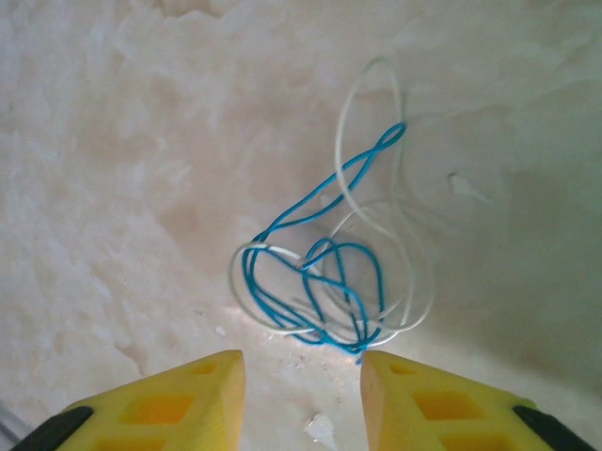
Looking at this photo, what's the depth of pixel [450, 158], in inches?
5.3 in.
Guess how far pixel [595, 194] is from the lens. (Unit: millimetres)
117 mm.
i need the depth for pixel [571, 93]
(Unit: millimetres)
119 mm.
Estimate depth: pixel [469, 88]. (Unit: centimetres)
13.2 cm.
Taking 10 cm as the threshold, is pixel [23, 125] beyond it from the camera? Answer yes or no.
Yes.
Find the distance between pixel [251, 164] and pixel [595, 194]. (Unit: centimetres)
12.9 cm.
